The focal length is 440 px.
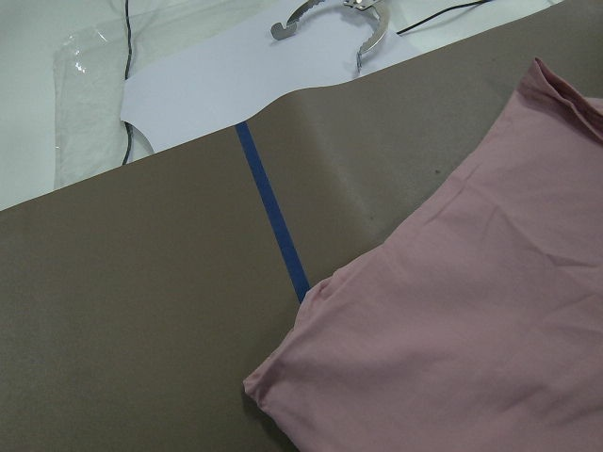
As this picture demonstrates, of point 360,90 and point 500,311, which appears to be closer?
point 500,311

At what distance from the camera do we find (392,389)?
9.82 inches

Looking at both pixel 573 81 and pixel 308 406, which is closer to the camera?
pixel 308 406

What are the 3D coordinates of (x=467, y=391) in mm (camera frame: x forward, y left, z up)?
(242, -92, -90)

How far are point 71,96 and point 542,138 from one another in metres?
0.565

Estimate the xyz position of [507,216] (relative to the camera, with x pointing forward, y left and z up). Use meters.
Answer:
(0.291, -0.137, 0.008)

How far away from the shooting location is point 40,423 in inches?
10.68

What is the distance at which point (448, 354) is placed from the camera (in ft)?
0.832

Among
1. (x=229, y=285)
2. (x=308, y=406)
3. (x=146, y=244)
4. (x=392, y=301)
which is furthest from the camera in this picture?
(x=146, y=244)

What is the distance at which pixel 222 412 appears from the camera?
0.846 ft

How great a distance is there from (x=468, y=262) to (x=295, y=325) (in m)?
0.117

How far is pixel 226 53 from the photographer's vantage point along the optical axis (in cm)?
57.6

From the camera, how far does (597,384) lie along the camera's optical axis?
23.4 cm

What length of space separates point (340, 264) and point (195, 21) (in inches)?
19.63

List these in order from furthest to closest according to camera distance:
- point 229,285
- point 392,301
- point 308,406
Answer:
point 229,285 → point 392,301 → point 308,406

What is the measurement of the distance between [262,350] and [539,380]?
0.520 feet

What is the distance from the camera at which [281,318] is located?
0.281 metres

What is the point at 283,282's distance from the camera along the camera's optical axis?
0.959 ft

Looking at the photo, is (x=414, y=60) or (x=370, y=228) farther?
(x=414, y=60)

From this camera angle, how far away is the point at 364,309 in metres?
0.273

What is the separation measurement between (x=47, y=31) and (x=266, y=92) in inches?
15.96

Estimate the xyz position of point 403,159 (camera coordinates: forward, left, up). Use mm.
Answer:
(327, -76, 51)

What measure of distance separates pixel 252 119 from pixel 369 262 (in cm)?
16.4
